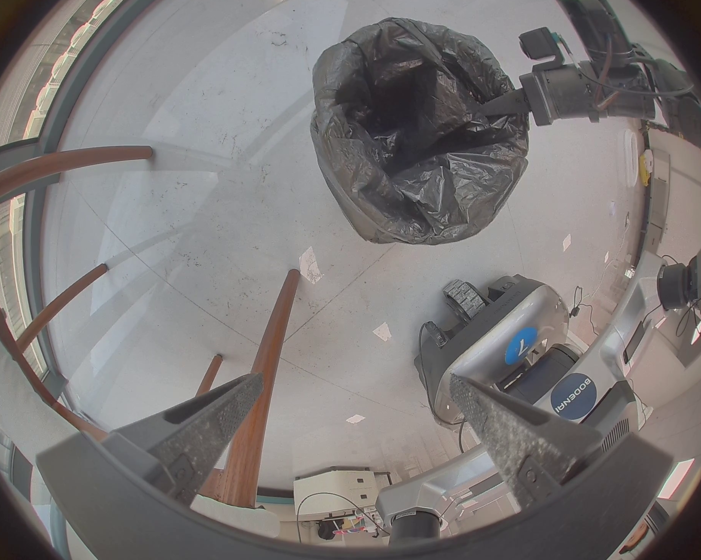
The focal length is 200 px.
<question>what is distance of the surface at <507, 130> to the camera</question>
<answer>5.7 in</answer>
<question>Along the viewing direction, how far away is the surface at <378, 373>?</question>
<answer>26.4 in</answer>
<question>Is the surface at <288, 339> or the surface at <490, 349> the nearer one?</question>
<answer>the surface at <490, 349></answer>
<question>Let me check the distance from the surface at <288, 339> to the surface at <507, 130>.</question>
<answer>24.0 in</answer>
